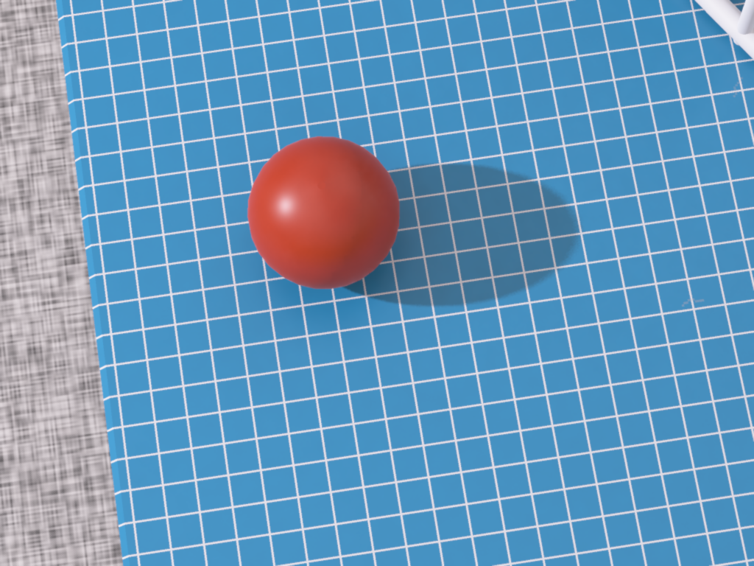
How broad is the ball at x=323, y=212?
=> 42 millimeters
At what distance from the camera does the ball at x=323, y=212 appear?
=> 594 millimeters
